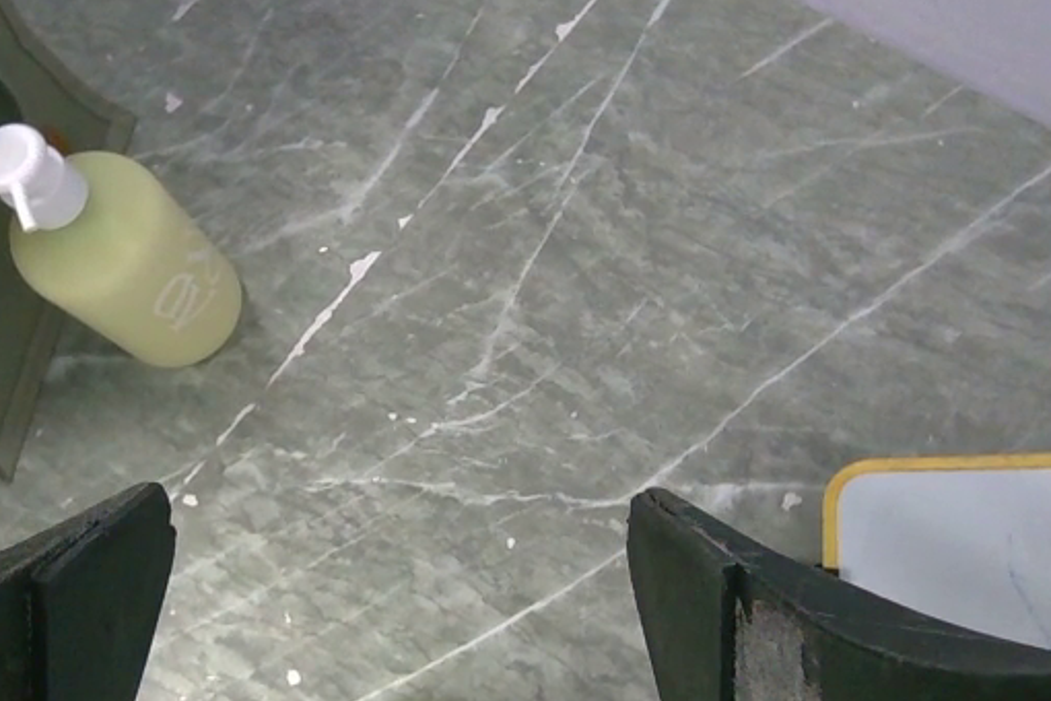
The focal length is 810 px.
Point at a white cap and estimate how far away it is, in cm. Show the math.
Pixel: (17, 165)
Edges: (6, 201), (57, 150)
Apparent size = sqrt((57 - 6)^2 + (201 - 150)^2) = 72 px
True size ≈ 2.9 cm
Distance from the camera = focal length * true size / apparent size = 810 * 2.9 / 72 = 32.6 cm
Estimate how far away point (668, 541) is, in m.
0.125
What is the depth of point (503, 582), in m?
0.413
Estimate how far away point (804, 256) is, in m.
0.434
